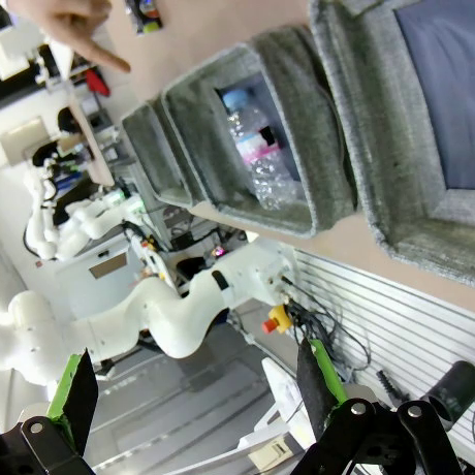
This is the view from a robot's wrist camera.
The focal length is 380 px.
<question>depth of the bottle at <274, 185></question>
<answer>48.4 centimetres</answer>
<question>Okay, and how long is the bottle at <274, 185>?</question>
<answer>17.3 centimetres</answer>
